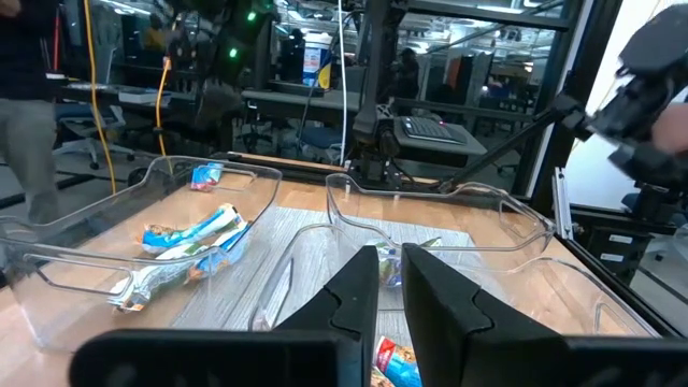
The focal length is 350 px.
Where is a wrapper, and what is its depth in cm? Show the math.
Location: (161, 238)
Opposite edges: (141, 242), (239, 215)
Apparent size = √((239 − 141)² + (242 − 215)²) = 102 px
Actual size ≈ 12.1 cm
Distance from the camera = focal length × actual size / apparent size = 350 × 12.1 / 102 = 41.5 cm
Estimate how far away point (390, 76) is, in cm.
69.6
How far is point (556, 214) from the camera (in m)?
0.68
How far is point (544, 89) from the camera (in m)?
3.14
